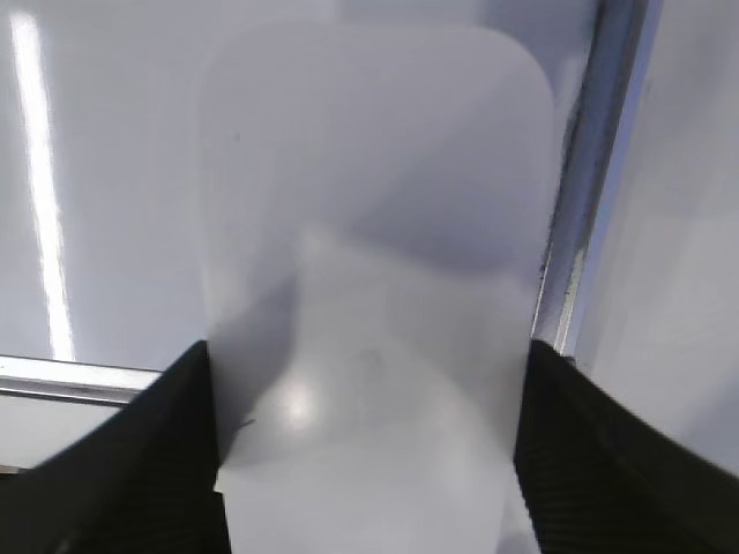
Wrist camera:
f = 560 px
Point x=290, y=51 sits 93 millimeters from the camera.
Along the optical axis, point x=109, y=396 lies beyond the eraser at x=377, y=231 by 164 millimeters.
The distance of the eraser at x=377, y=231 from point x=470, y=117 is about 25 millimeters.
The distance from the camera to point x=640, y=38 is 191 millimeters.
In this photo, of point x=412, y=209 and point x=622, y=203, the one closer to the camera is point x=412, y=209.
